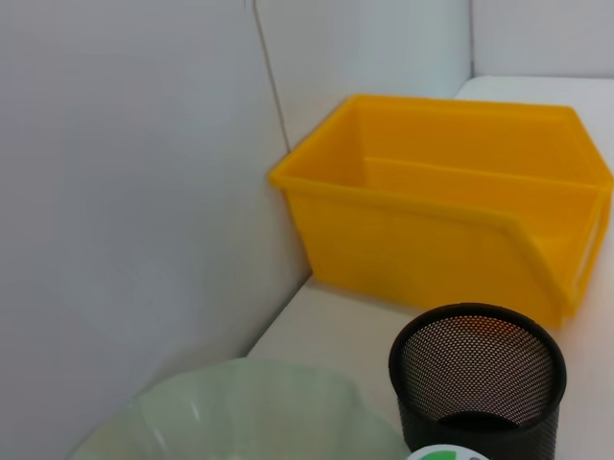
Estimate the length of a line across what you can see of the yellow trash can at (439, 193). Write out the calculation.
Actual size ≈ 16.9 cm
Edges: (423, 308), (452, 101)
Size in the image = √((452 - 423)² + (308 - 101)²) = 209 px
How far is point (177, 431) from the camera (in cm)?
37.4
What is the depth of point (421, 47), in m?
0.639
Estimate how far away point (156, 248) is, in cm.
36.9
